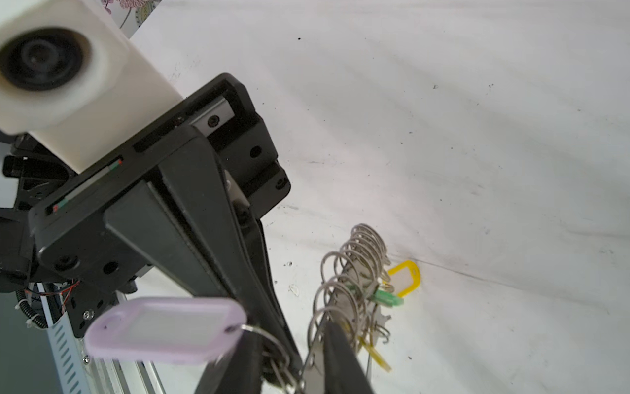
camera range to the surface at (465, 179) (meters) = 0.317
depth of the surface at (109, 118) (meters) = 0.115
the surface at (12, 66)/the surface at (169, 33) closer to camera = surface at (12, 66)
depth at the surface at (612, 57) (meters) = 0.298
distance between the surface at (169, 33) and the surface at (612, 57) (meters) = 0.568
